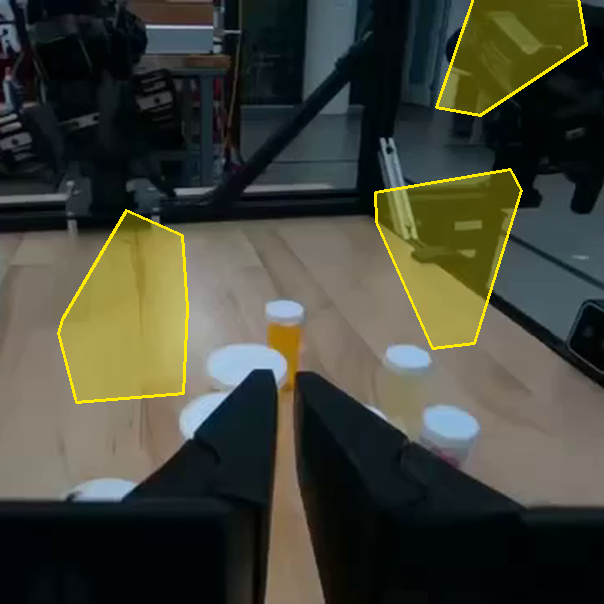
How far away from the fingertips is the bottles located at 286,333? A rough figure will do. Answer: The gap is 26 centimetres.
